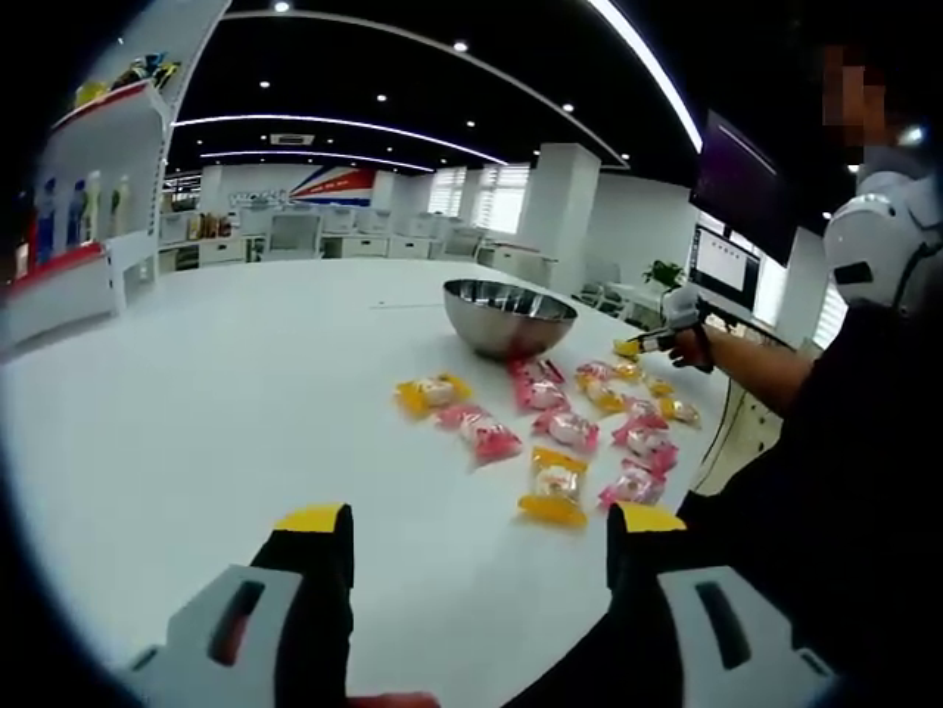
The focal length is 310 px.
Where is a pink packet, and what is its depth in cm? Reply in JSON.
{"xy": [492, 441], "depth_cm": 25.8}
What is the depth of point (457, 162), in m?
5.72
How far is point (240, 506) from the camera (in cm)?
14.7
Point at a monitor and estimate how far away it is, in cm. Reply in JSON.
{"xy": [722, 188], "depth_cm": 63.5}
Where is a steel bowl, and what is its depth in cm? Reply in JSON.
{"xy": [506, 320], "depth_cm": 36.6}
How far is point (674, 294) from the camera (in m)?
0.49
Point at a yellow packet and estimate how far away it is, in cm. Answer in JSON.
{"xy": [551, 502], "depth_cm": 20.4}
